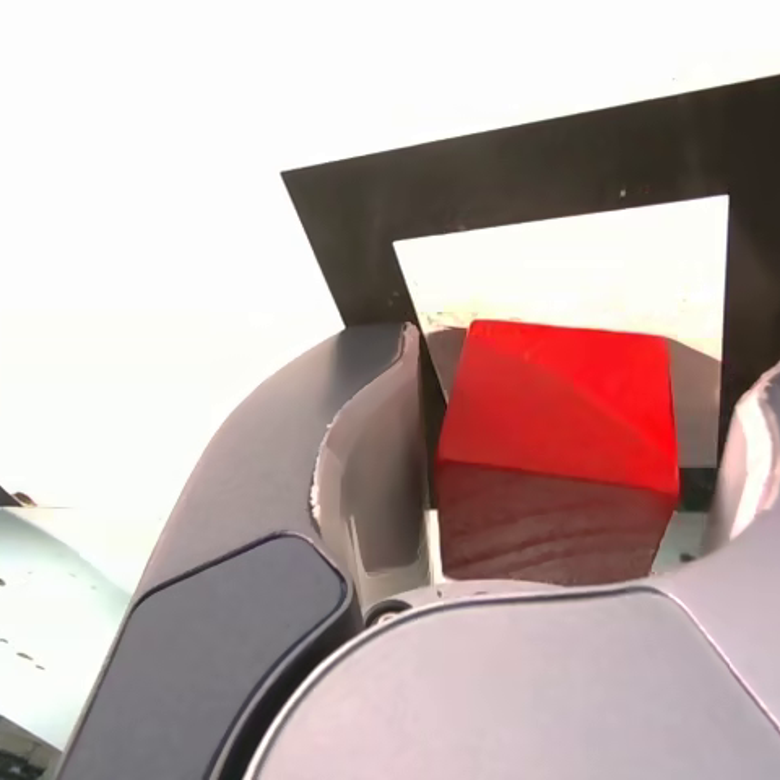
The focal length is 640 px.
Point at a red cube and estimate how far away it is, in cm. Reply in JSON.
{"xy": [556, 459], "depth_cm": 10.8}
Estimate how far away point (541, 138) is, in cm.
10.7
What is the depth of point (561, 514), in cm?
11.1
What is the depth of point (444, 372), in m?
0.15
